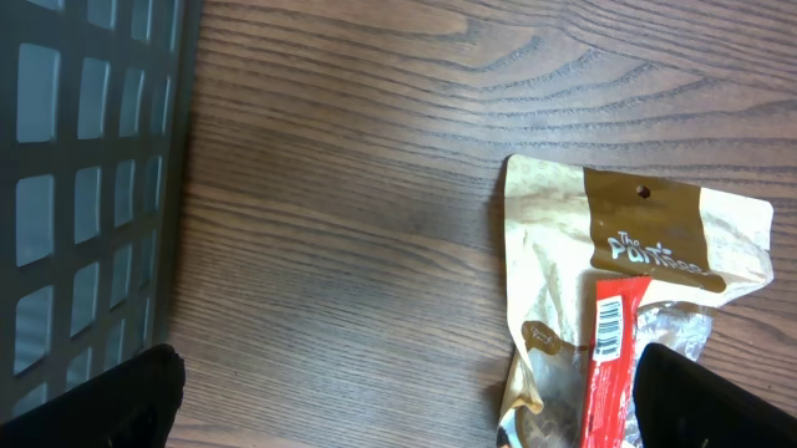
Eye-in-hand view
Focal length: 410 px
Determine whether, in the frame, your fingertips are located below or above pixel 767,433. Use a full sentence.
In the frame, the fingertips are above pixel 767,433.
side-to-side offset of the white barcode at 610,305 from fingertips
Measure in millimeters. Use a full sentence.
The arm's lateral step to align the jaws with the white barcode at 610,305 is 104 millimeters right.
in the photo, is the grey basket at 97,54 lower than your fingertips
No.
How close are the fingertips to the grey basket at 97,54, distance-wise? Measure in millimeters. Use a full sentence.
The grey basket at 97,54 sits 142 millimeters from the gripper's fingertips.
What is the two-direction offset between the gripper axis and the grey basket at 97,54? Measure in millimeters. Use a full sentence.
The in-plane displacement from the gripper axis to the grey basket at 97,54 amounts to 101 millimeters left and 65 millimeters up.
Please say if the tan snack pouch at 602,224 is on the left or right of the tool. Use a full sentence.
In this image, the tan snack pouch at 602,224 sits on the gripper's right.
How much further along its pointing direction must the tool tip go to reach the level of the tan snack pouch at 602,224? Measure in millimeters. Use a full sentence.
In the pointing direction, the distance still to close between the jaws and the tan snack pouch at 602,224 is 123 millimeters.
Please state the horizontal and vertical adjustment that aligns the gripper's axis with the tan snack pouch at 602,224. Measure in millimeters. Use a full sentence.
Aligning the claw with the tan snack pouch at 602,224 in the gripper's frame takes 108 millimeters right and 22 millimeters down.
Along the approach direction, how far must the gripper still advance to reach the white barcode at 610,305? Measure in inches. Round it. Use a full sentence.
Counting only the direction the gripper points, the white barcode at 610,305 is ahead of the jaw tips by 4 inches.
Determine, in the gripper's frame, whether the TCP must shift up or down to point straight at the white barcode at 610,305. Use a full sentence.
In the tool frame, pointing straight at the white barcode at 610,305 requires the gripper to move down.
